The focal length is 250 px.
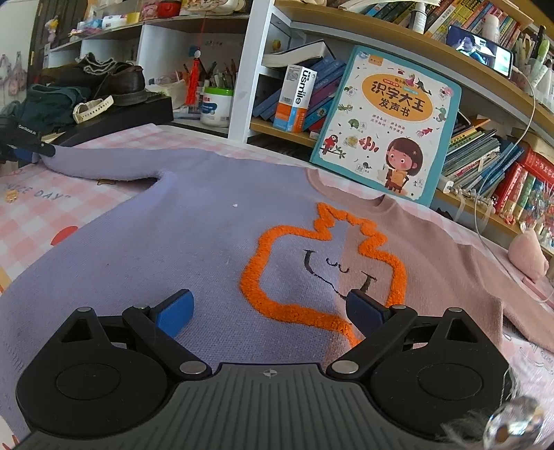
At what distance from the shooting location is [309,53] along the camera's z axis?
437mm

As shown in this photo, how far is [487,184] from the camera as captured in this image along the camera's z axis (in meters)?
0.437

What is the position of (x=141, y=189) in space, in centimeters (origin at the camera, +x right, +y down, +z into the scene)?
(-14.9, -4.8, 27.6)

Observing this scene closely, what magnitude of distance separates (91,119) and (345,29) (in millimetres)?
594

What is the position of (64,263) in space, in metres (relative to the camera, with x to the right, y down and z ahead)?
(-0.148, 0.024, 0.145)

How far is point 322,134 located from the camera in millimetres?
469

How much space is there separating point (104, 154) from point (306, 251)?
0.338 metres

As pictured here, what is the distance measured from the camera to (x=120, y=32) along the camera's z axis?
599mm

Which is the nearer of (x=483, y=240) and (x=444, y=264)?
(x=444, y=264)

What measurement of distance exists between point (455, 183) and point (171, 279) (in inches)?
23.40

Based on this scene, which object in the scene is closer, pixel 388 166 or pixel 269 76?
pixel 388 166

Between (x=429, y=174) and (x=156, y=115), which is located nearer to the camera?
(x=429, y=174)

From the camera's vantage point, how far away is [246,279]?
0.592 ft

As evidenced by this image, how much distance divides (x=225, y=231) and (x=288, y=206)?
8.9 centimetres

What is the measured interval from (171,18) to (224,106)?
34.1 cm

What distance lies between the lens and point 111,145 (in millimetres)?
396

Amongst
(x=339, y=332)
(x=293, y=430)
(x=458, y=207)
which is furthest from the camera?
(x=458, y=207)

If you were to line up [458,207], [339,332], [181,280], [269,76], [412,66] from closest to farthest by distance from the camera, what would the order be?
[339,332], [181,280], [412,66], [458,207], [269,76]

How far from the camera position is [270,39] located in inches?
20.04

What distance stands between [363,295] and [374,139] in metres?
0.403

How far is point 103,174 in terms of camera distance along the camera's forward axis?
27.5 centimetres

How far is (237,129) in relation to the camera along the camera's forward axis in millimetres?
525

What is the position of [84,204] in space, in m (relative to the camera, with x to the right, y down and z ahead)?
(-0.200, -0.028, 0.230)
